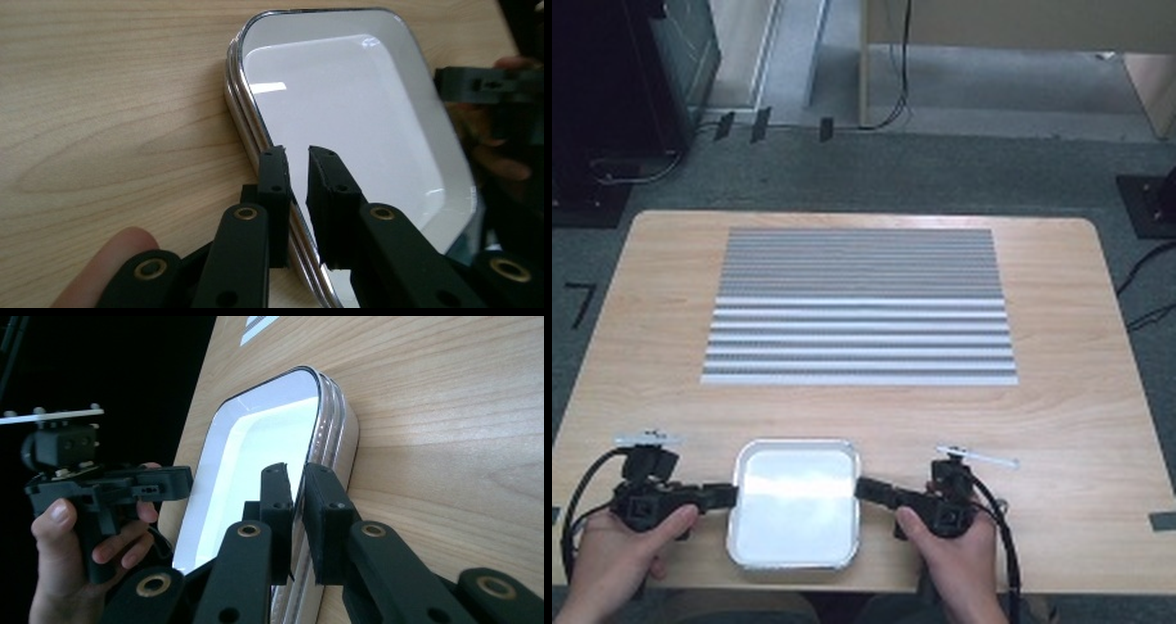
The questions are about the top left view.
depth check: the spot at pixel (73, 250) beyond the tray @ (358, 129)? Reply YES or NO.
NO
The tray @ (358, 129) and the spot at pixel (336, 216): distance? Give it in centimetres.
approx 12.1 cm
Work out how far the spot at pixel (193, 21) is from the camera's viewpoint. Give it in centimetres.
Approximately 14.0 cm.
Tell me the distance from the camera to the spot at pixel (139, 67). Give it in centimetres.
About 12.0 cm.
